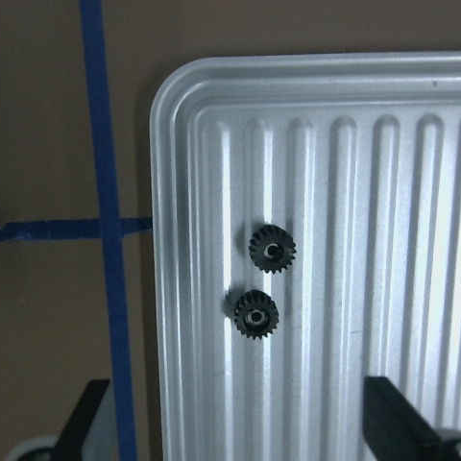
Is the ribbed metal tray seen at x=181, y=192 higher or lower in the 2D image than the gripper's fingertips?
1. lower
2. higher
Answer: 2
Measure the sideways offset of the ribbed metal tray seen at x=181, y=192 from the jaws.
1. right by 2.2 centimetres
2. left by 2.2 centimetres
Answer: 2
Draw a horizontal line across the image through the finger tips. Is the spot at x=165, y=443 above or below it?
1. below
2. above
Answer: 1
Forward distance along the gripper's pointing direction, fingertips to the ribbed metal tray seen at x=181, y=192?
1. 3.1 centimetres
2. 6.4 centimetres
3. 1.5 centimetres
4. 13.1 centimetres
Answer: 2
